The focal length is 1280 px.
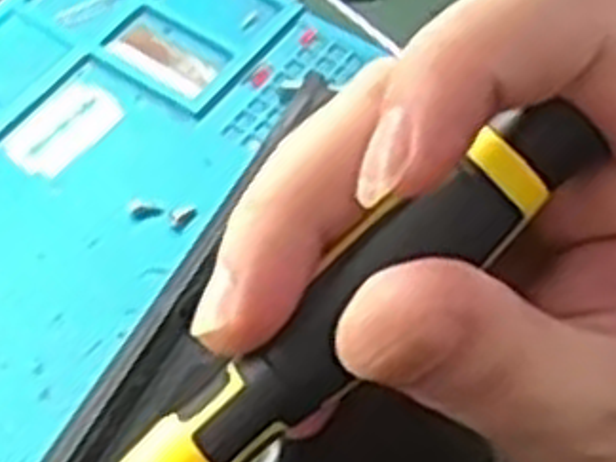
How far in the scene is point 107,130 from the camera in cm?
44.0

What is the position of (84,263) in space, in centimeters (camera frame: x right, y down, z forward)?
(-7.2, 1.0, 40.8)

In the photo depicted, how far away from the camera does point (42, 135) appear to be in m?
0.434

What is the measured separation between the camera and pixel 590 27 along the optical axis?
19.0 centimetres

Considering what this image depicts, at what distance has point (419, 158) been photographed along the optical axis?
0.190 m

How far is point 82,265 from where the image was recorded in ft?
1.336

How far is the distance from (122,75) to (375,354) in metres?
0.291

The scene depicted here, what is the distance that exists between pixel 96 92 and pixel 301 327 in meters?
0.258

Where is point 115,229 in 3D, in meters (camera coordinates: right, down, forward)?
(-0.064, -0.001, 0.417)

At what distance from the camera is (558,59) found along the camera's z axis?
19.0cm

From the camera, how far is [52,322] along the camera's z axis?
394 millimetres

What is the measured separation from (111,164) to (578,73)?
0.261m

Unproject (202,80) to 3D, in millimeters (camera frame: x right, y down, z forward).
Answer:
(-38, -54, 456)

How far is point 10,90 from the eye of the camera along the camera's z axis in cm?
44.1

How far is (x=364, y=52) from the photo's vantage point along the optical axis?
1.552 ft
